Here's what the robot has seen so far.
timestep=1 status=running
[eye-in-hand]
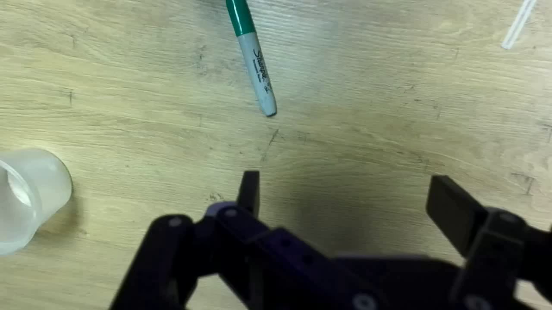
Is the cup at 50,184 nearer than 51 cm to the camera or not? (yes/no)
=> Yes
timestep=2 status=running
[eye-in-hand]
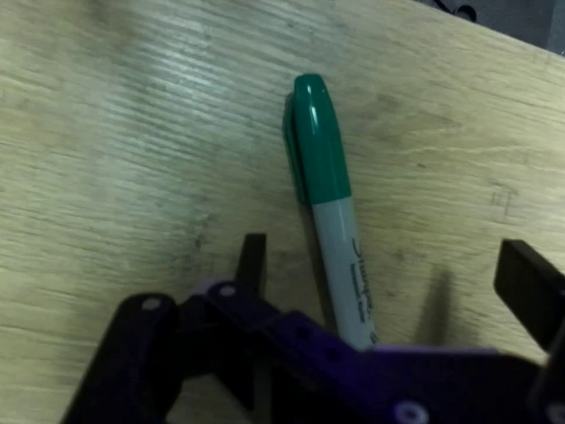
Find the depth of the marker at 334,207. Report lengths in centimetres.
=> 17.3 cm
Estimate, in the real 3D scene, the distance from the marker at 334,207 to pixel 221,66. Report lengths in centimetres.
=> 7.6 cm
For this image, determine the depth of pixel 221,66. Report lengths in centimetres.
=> 18.4 cm
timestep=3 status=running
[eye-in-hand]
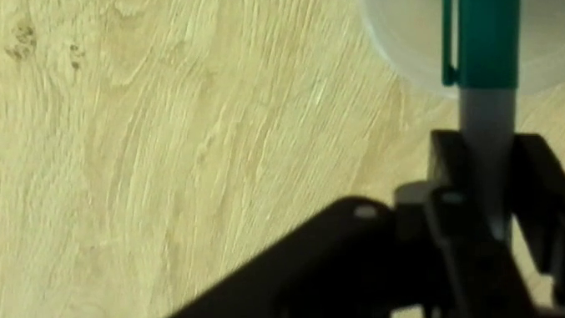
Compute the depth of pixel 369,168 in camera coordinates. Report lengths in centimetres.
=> 39.3 cm
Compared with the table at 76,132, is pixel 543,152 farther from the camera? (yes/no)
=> No
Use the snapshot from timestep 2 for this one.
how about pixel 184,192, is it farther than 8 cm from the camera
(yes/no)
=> Yes
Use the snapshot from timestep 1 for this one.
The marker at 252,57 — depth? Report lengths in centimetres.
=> 32.6 cm
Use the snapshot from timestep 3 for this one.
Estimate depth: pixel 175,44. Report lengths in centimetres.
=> 33.4 cm
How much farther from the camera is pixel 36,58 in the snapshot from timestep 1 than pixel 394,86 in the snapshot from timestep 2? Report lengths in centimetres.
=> 16.0 cm
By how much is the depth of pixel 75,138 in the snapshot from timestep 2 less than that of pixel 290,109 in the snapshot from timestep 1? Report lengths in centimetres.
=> 17.9 cm
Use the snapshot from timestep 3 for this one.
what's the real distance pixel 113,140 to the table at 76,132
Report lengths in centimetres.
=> 2.1 cm
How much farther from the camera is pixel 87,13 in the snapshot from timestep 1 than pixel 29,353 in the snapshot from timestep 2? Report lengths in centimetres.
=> 16.9 cm
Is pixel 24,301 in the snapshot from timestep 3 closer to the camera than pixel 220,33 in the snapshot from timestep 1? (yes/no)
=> No
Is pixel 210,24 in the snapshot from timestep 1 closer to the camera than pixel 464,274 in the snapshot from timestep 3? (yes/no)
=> No
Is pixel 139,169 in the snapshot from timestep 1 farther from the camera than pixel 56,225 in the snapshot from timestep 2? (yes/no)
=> Yes
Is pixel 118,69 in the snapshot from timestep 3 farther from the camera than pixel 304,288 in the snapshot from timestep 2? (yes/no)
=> Yes
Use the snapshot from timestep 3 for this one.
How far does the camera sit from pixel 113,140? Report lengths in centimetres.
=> 38.6 cm
